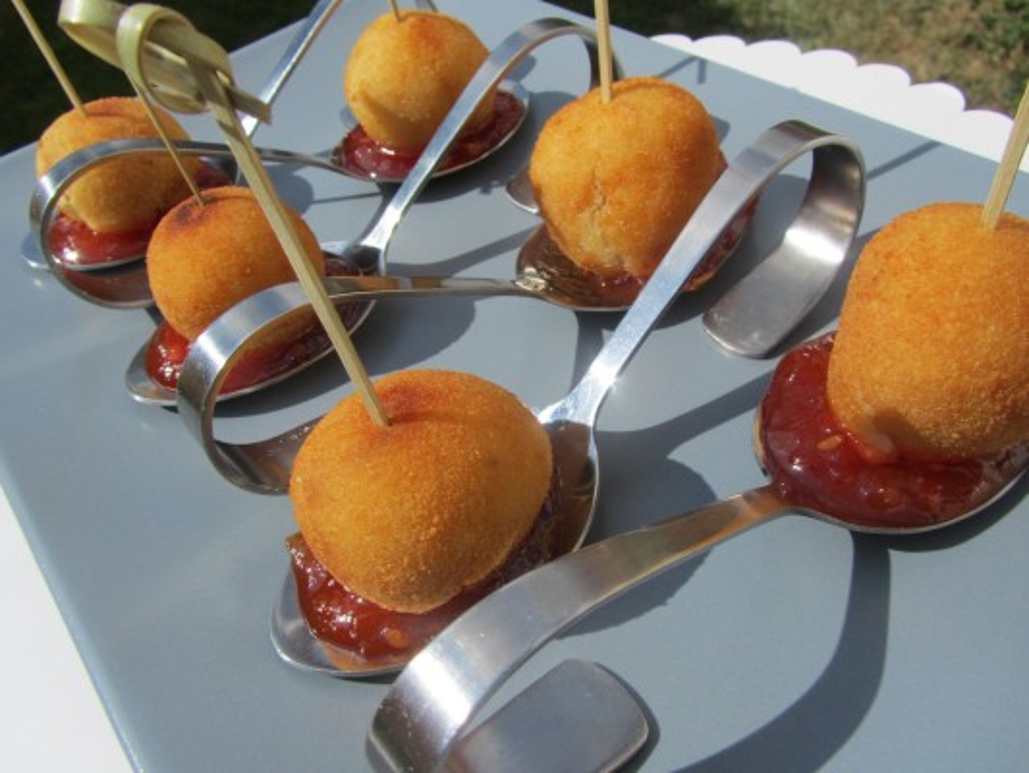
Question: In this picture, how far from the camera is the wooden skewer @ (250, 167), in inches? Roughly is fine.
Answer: roughly 9 in

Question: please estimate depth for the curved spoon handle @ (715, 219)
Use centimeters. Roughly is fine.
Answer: roughly 27 cm

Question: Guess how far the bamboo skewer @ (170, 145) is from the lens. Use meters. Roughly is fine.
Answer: roughly 0.32 m

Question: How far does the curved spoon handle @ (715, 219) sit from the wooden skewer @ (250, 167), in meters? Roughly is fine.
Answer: roughly 0.09 m

